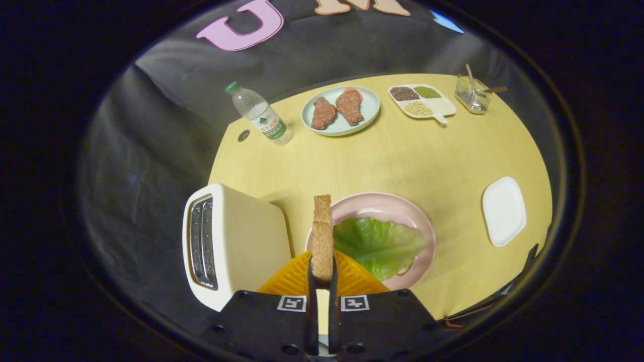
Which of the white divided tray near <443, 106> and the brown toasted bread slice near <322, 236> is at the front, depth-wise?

the brown toasted bread slice

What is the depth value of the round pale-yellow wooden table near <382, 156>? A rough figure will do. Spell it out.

thirteen inches

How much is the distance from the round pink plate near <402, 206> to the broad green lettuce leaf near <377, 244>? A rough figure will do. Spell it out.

three inches

